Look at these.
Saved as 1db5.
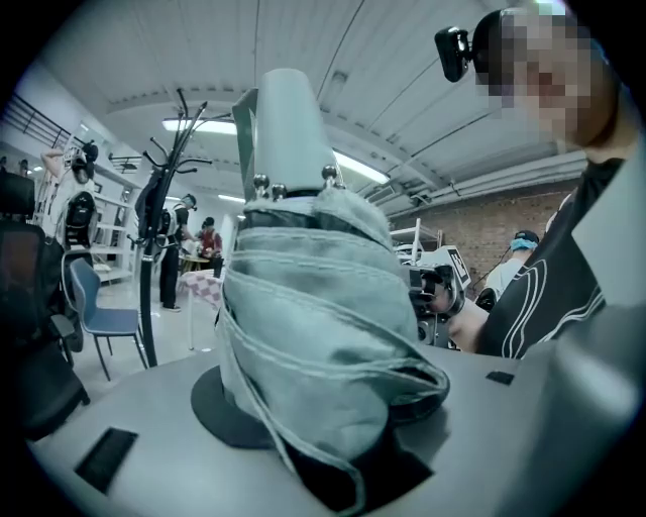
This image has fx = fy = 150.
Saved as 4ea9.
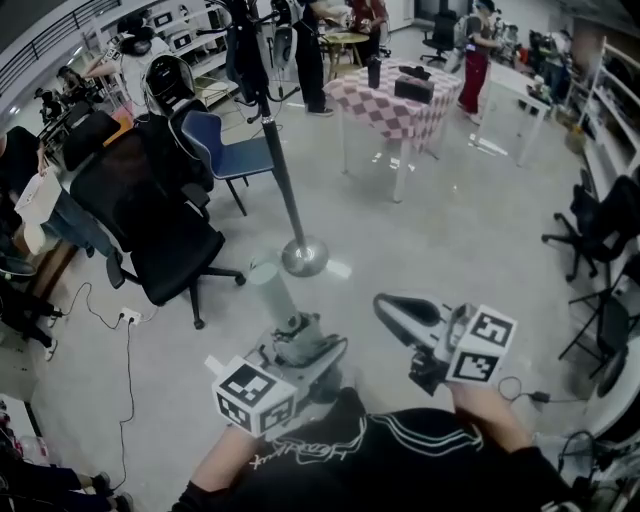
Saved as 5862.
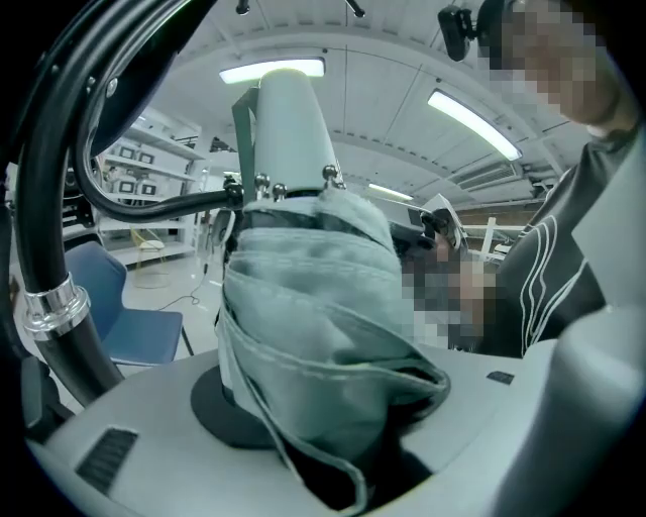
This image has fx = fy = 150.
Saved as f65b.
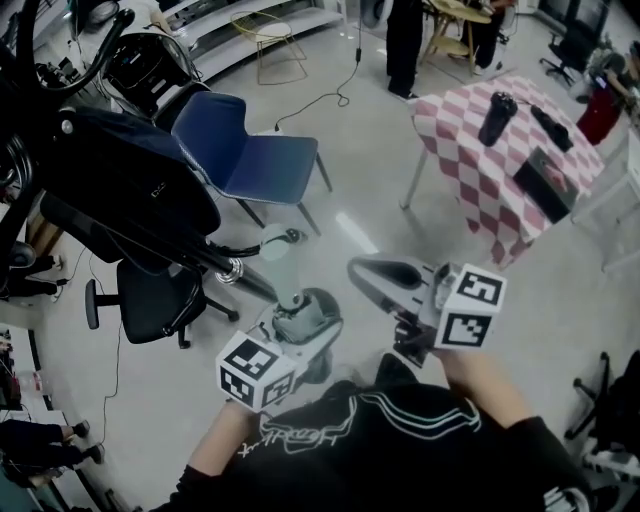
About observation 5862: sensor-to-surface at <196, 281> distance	1.8 meters
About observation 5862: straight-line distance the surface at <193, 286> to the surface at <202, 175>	2.2 meters
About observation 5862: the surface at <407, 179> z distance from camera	3.2 meters
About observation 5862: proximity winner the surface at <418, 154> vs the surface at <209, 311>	The surface at <209, 311>
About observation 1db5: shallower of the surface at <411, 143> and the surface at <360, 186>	The surface at <411, 143>
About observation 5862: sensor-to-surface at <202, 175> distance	2.3 meters
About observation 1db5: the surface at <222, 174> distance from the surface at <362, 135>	3.4 meters
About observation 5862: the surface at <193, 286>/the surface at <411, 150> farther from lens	The surface at <411, 150>
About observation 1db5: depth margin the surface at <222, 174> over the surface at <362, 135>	1.5 meters
